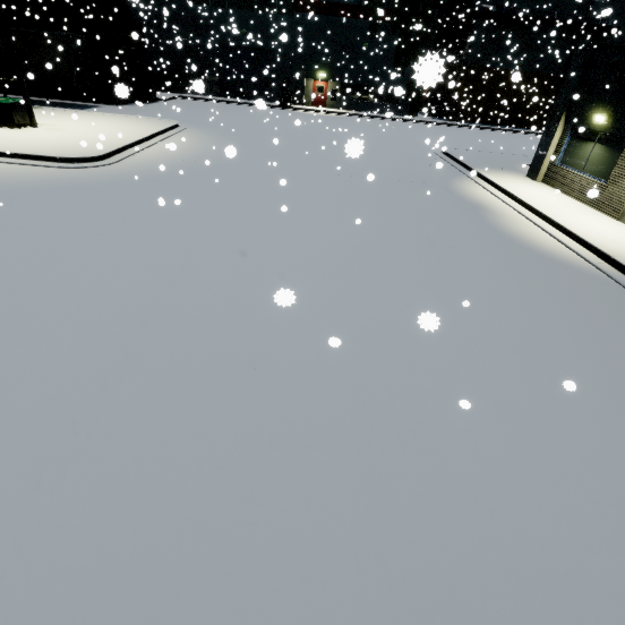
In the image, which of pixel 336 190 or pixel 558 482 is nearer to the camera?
pixel 558 482

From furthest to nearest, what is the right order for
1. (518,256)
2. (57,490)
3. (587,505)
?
1. (518,256)
2. (587,505)
3. (57,490)

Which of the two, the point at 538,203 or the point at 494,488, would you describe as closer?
the point at 494,488

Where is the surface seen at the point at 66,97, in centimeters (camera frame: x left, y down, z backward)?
(1768, -1548, -2544)

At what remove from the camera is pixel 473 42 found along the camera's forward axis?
3256 centimetres

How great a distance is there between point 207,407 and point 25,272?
489cm

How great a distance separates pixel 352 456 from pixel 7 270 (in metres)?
6.96

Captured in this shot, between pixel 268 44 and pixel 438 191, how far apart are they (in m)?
29.4

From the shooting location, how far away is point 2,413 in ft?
13.8

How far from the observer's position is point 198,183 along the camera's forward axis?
11953mm

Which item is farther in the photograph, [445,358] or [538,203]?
[538,203]

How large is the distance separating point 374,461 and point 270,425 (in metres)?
1.26

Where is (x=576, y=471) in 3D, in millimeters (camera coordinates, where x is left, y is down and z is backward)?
(-3025, 1805, -4214)

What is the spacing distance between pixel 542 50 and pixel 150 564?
4685cm

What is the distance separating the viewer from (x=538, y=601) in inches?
124

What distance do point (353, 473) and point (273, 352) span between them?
6.90ft

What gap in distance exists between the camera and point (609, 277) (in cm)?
869

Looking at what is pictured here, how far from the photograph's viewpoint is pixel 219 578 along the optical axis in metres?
3.11

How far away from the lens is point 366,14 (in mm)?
31538

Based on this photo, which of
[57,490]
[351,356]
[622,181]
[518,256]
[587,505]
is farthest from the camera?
[622,181]

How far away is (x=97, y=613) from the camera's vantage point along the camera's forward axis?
286cm

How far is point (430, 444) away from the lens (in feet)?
14.2

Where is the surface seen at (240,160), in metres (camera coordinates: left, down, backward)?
(3.07, -6.57, -15.27)
